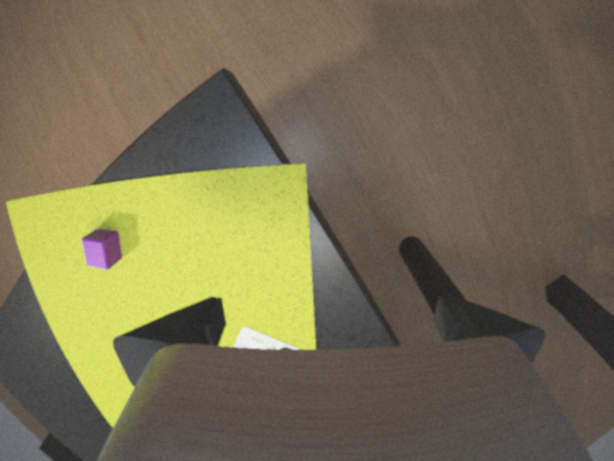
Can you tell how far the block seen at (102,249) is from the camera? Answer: 196 mm
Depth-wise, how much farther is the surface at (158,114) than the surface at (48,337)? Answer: 613 mm
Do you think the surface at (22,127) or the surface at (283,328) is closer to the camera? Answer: the surface at (283,328)
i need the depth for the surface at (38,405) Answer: 362 mm
